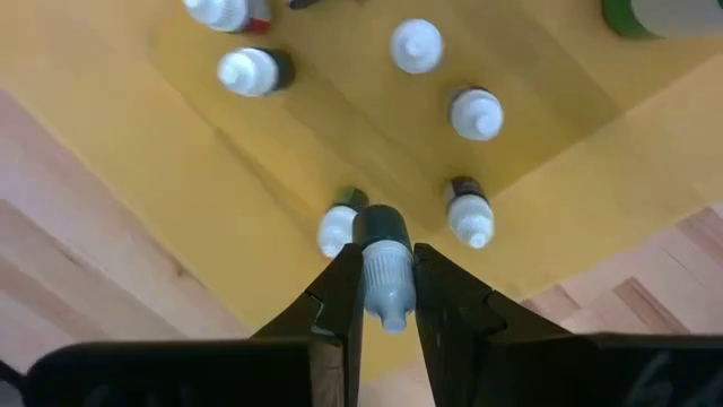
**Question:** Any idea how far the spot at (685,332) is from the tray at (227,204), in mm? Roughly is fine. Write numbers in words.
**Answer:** Two hundred forty-nine millimetres

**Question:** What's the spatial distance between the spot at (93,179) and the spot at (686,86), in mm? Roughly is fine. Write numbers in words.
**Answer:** Two hundred ninety-four millimetres

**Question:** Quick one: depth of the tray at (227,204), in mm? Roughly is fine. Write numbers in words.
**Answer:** Two hundred one millimetres

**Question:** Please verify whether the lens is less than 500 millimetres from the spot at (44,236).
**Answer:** Yes

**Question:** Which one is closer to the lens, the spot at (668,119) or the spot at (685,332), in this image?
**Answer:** The spot at (668,119)

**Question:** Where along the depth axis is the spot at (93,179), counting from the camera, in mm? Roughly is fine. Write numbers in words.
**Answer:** Two hundred nine millimetres

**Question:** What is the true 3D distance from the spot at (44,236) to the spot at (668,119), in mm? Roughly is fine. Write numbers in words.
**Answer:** Three hundred forty-three millimetres

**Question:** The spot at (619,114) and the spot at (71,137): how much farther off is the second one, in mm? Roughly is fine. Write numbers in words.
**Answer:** Forty-seven millimetres

